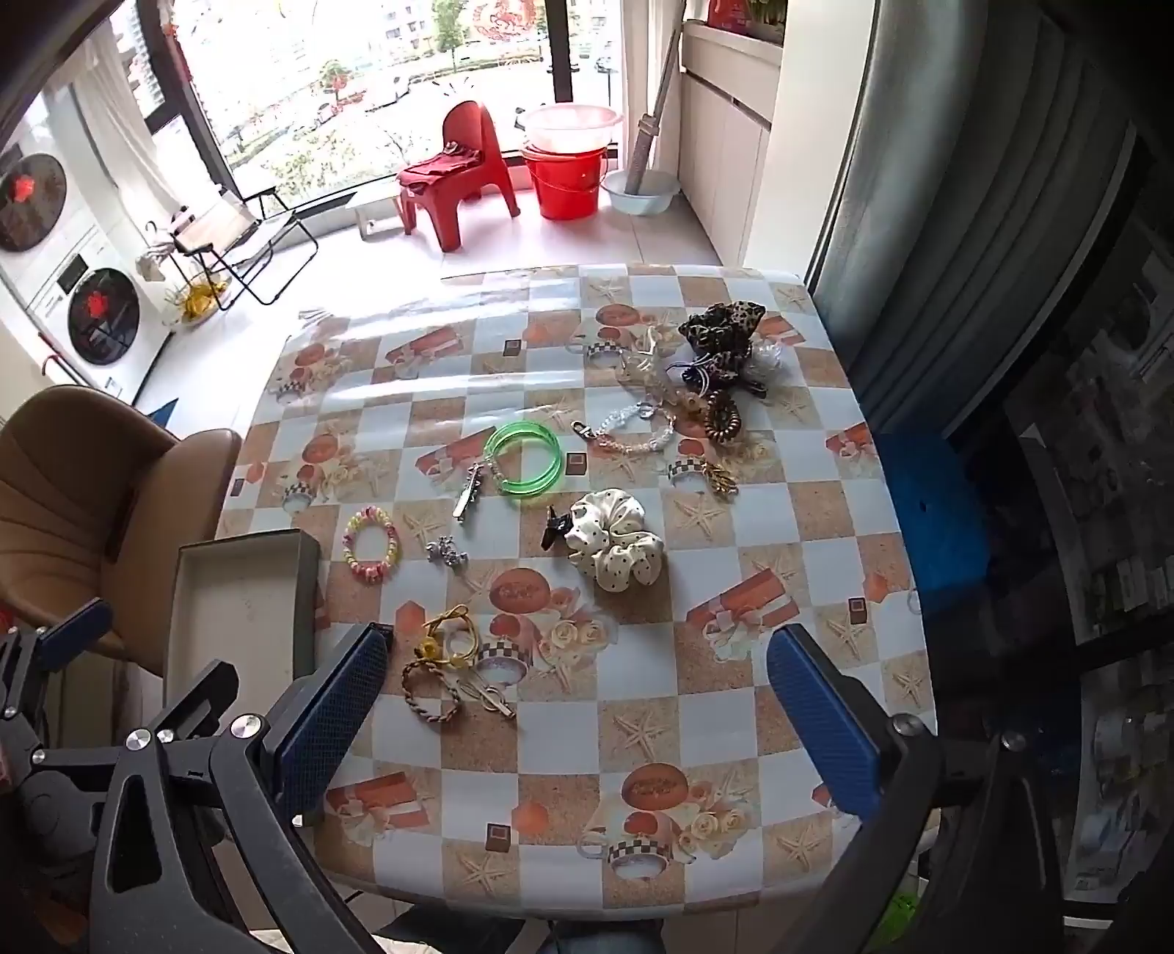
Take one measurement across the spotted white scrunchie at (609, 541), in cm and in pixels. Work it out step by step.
Physical size ≈ 7.0 cm
Edge pixels: (574, 565), (644, 523)
Apparent size = √((644 − 574)² + (565 − 523)²) = 82 px
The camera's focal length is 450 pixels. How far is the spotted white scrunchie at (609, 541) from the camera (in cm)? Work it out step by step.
Distance = focal length × physical size ÷ apparent size = 450 × 7.0 ÷ 82 = 38.4 cm
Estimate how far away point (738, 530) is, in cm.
40.0
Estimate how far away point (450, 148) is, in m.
1.423
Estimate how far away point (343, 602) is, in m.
0.390
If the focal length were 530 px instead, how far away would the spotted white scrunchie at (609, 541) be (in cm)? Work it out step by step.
Distance = focal length × physical size ÷ apparent size = 530 × 7.0 ÷ 82 = 45.2 cm
